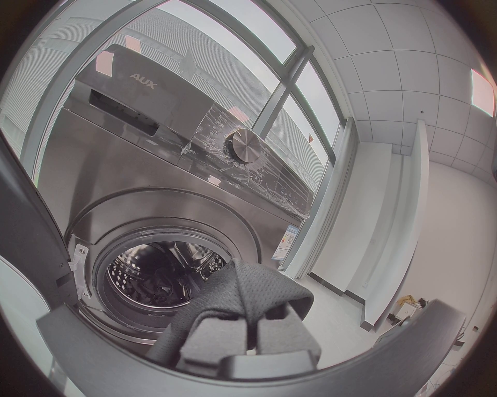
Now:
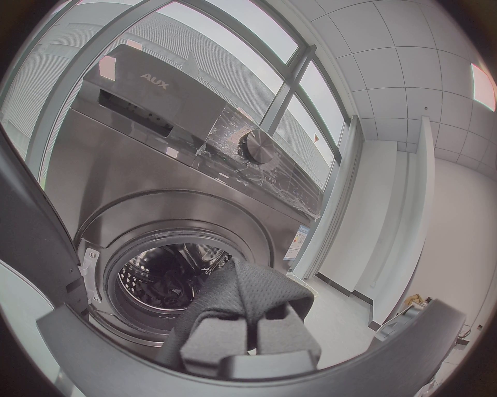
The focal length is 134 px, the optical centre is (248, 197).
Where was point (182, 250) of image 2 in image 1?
[172, 248]
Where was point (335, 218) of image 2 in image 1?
[328, 219]
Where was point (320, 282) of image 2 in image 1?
[313, 282]
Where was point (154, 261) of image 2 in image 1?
[144, 259]
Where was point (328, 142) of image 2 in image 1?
[323, 142]
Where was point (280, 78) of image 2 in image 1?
[276, 78]
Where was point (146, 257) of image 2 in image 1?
[137, 254]
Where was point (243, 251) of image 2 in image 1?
[230, 250]
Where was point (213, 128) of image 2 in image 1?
[199, 128]
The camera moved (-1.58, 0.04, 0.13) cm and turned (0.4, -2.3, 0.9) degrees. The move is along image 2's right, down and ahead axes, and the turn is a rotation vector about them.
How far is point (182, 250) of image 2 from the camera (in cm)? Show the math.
Match in image 1: (172, 248)
Lens distortion: too large to triangulate
Estimated depth ≈ 48.0 cm
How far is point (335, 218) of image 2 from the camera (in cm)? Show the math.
Match in image 1: (328, 219)
Lens distortion: too large to triangulate
Estimated depth ≈ 176.4 cm
